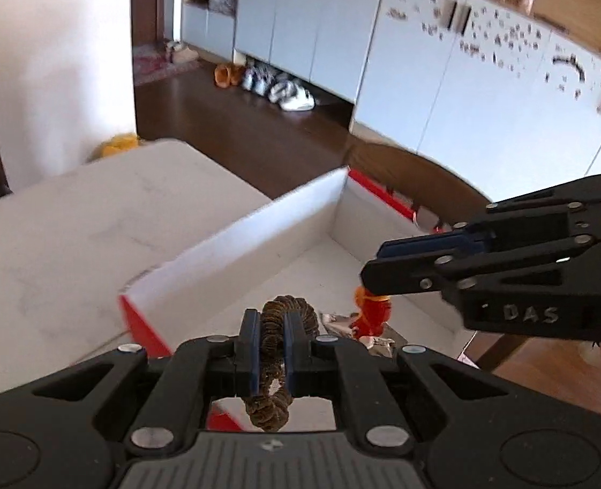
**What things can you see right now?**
I can see a table, an open box, a brown coil, a red and yellow object, a wooden chair, white cabinets, shoes and black gripper parts.

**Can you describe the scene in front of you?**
My black gripper is holding a coil of brown rope-like material over an open box with a white inside and red outside, which sits by a pale table. Another black robot arm reaches in from the right, near a small red and yellow object. Behind them are a wooden chair, white cabinets and some shoes on a dark wooden floor.

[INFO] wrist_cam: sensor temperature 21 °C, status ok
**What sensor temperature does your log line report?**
21 °C

**Can you tell me which is farther away, the spot at pixel [484, 149] or the spot at pixel [366, 123]?**
the spot at pixel [366, 123]

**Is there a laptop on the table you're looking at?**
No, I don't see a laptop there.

**Order the spot at pixel [230, 212] and the red box at [138, 322] by distance to the camera: which is closest?**
the red box at [138, 322]

